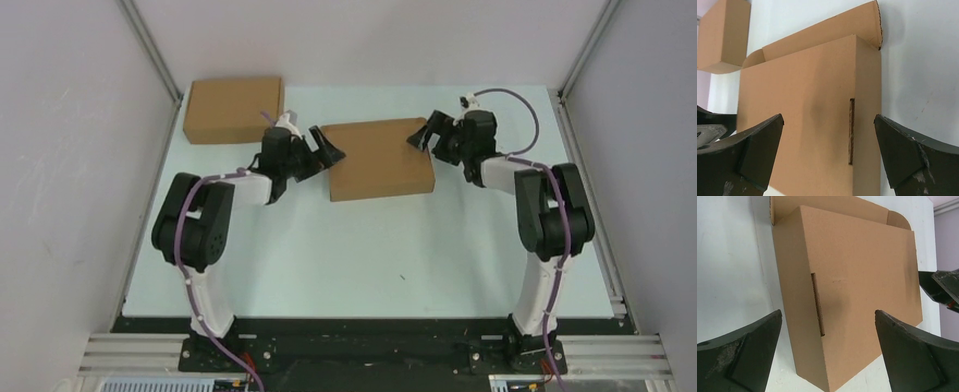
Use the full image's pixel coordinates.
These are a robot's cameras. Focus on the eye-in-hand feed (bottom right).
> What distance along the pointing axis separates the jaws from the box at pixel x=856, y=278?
About 5.6 cm.
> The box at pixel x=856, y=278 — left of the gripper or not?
No.
